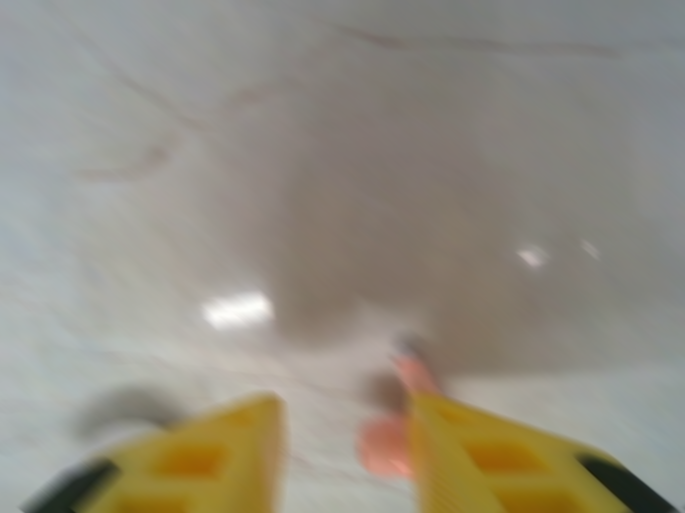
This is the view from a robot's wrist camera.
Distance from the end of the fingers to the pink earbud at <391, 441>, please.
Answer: 1.7 cm
